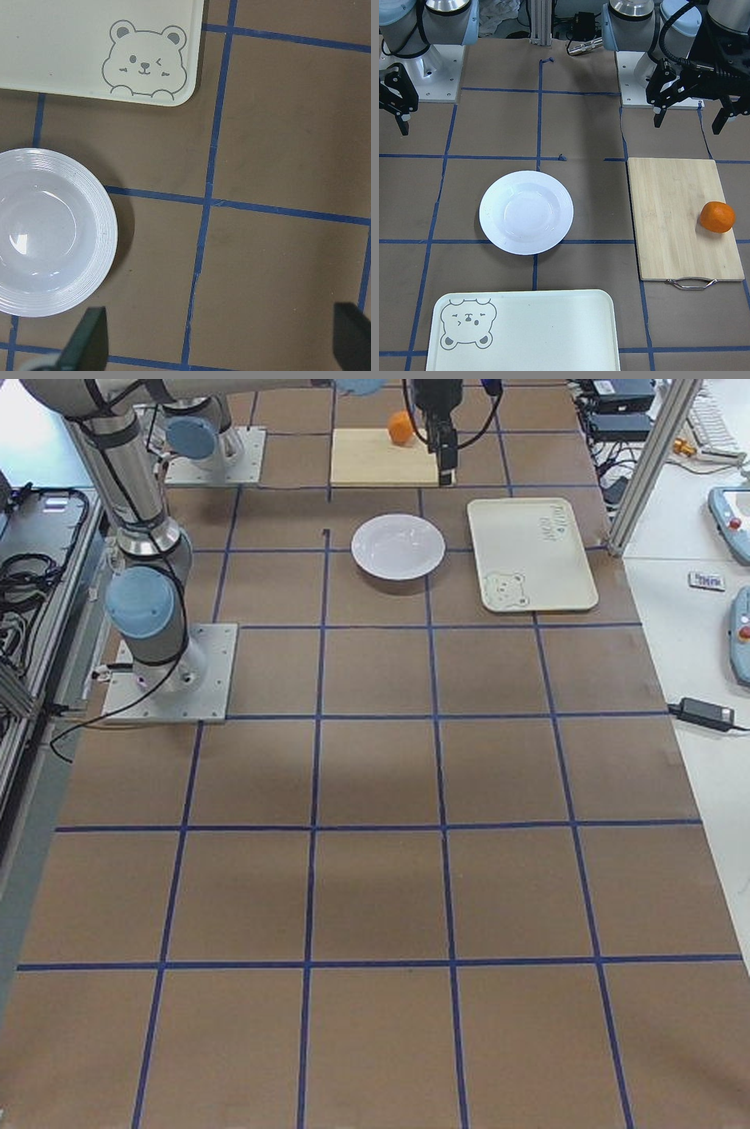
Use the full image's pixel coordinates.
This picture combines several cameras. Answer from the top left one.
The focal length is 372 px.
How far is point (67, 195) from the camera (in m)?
0.50
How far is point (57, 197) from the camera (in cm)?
50.2
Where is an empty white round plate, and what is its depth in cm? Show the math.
Pixel: (31, 233)
Edges: (32, 148), (32, 317)
Apparent span = 317 - 148 = 169 px
Actual span: about 22.2 cm
Distance = focal length * actual span / apparent span = 372 * 22.2 / 169 = 48.9 cm
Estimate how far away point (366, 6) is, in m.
0.51
